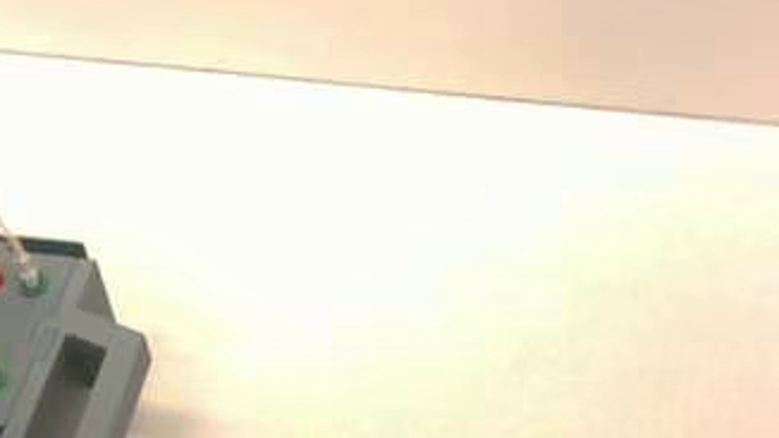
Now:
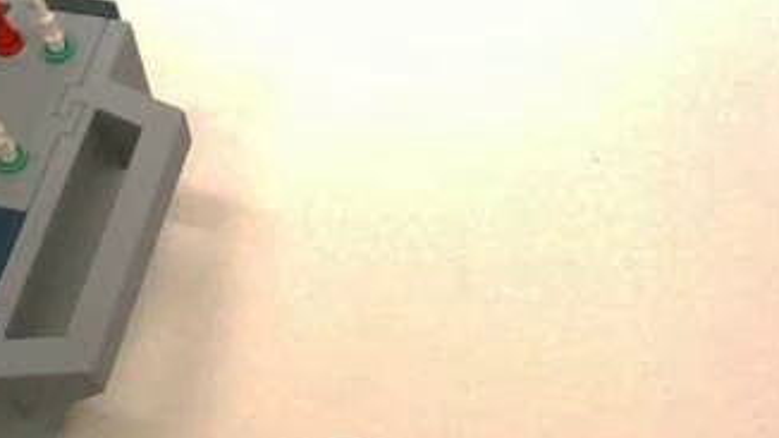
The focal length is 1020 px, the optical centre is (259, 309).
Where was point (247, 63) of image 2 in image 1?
[202, 293]
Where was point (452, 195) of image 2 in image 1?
[389, 401]
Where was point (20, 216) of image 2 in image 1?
out of view
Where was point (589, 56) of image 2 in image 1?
[503, 275]
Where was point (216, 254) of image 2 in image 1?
out of view
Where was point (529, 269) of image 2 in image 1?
out of view
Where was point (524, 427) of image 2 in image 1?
out of view
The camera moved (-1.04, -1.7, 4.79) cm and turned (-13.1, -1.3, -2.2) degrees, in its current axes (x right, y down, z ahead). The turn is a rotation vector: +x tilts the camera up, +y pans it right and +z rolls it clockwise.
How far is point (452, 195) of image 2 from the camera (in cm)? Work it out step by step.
Match in image 1: (389, 401)
Lens distortion: small
With the camera's turn undone = (389, 401) rotated by (13.1, 1.3, 2.2) degrees = (414, 172)
Disparity in x = 414 - 452 = -38 px
Pixels from centre = 414 - 259 = 155 px
Depth = (focal length * move right - pixels from centre * move ahead) / disparity = (1020 * (-1.04) - 155 * 4.79) / (-38) = (-1060.8 - 742.45) / (-38) = -1803.25 / (-38) = 47.5 cm
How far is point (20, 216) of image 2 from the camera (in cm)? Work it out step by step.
Match in image 1: out of view, so can't triangulate
Depth ≈ 39.1 cm
